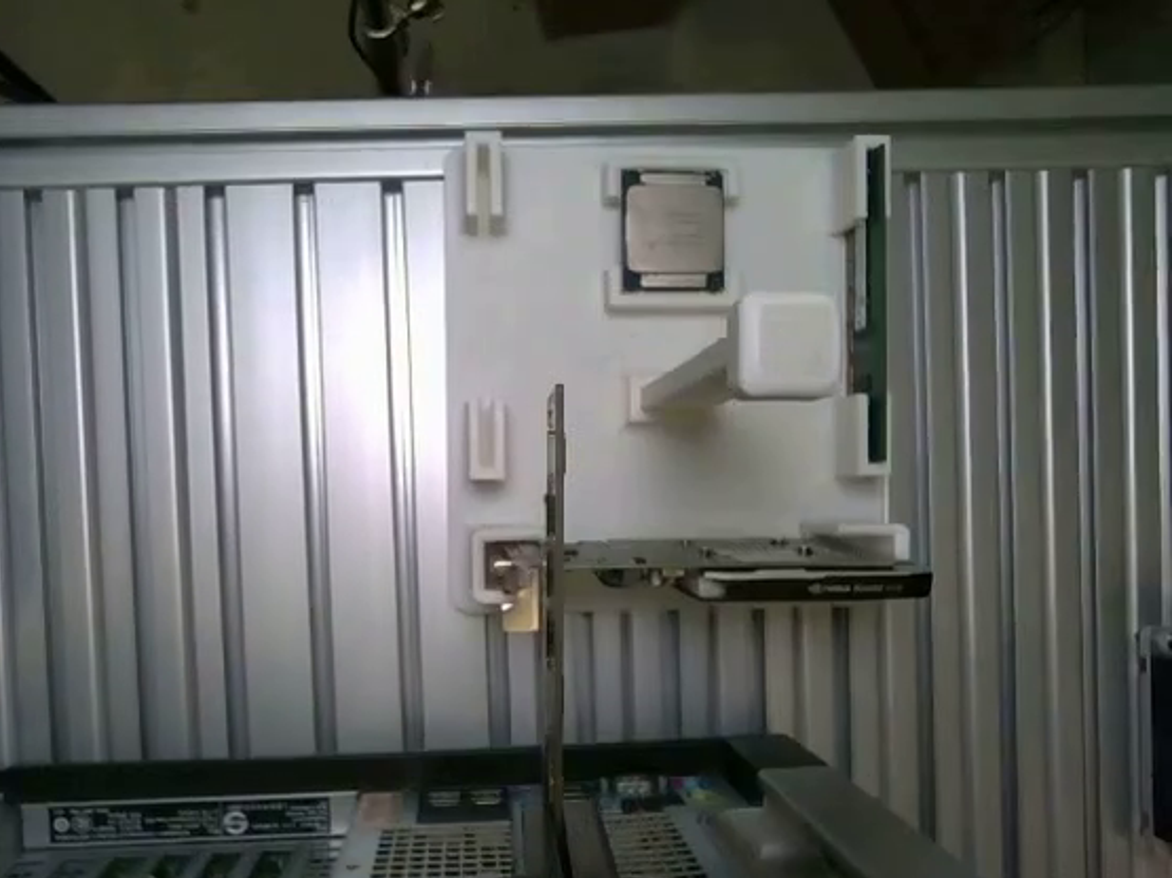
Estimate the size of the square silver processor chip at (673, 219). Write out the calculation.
True size ~ 4.9 cm
Edges: (673, 174), (673, 288)
Size in pixels = 288 - 174 = 114 px
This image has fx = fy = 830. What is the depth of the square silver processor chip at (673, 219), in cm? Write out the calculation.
Distance = focal length * true size / size in pixels = 830 * 4.9 / 114 = 35.7 cm
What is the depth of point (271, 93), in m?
1.198
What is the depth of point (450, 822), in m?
0.320
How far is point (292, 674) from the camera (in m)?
0.370
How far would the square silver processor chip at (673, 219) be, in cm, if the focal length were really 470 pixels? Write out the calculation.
Distance = focal length * true size / size in pixels = 470 * 4.9 / 114 = 20.2 cm
